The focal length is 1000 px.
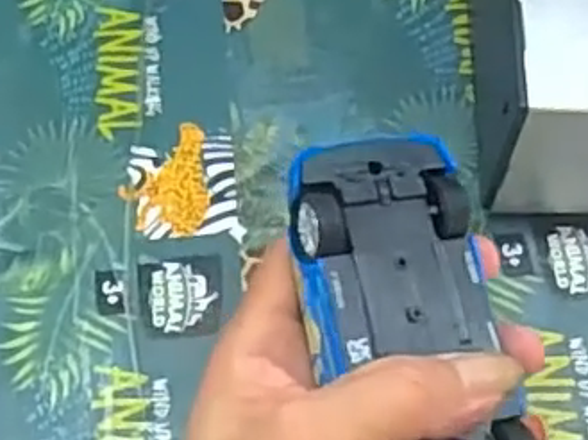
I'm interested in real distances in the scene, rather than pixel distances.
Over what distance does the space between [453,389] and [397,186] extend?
0.063 metres

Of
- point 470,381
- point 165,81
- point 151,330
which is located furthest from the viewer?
point 165,81

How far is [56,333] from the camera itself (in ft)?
1.133

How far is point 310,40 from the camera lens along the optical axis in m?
0.392

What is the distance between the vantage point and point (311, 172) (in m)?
0.289

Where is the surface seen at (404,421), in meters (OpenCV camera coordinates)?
(0.028, 0.050, 0.254)

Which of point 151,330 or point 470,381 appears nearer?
point 470,381

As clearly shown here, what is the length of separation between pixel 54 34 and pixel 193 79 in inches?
2.36

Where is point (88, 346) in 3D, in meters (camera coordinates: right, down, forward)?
(-0.069, 0.042, 0.344)

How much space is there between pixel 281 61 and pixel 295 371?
0.144m

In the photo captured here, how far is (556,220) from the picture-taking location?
1.181 feet

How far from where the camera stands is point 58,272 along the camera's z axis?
0.354 meters

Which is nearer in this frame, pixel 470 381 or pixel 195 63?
pixel 470 381

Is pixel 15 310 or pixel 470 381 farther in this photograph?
pixel 15 310

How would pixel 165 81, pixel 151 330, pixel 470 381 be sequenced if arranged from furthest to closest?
pixel 165 81 > pixel 151 330 > pixel 470 381

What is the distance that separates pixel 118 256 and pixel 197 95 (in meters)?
0.070

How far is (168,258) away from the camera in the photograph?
0.356 m

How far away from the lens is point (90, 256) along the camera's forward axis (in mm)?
356

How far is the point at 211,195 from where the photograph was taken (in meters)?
0.365

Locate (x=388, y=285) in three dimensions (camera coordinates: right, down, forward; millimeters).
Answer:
(27, 18, 283)

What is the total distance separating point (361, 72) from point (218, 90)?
0.184 ft

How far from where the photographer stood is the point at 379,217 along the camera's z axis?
0.949 feet

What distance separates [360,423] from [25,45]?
224mm
